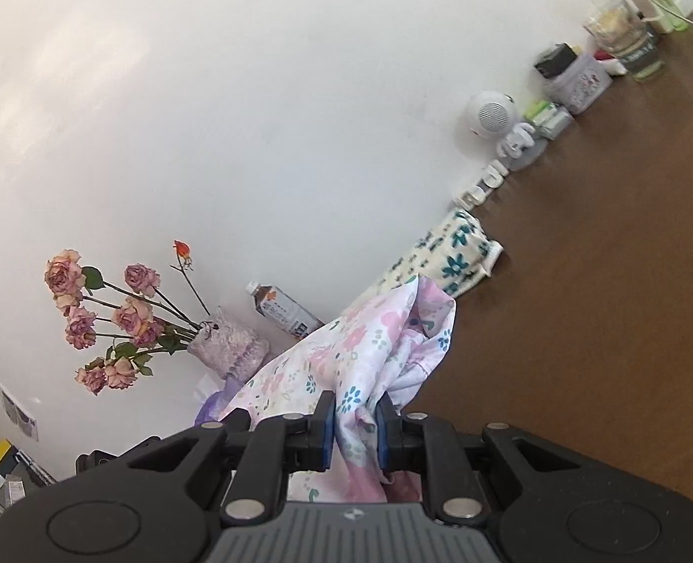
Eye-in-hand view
Input: how about the drink bottle at 285,312, is it farther than 300mm from the camera
Output: yes
Input: What is the depth value of the cream cloth at 450,257 in mm?
Output: 419
Input: Could you check which is nearer to the camera, the point at 52,438 or the point at 139,301?
Output: point at 139,301
Input: What's the depth to the point at 626,457 in mm?
Output: 135
Input: In this image, which is closer: the point at 633,173 or the point at 346,163?
Output: point at 633,173
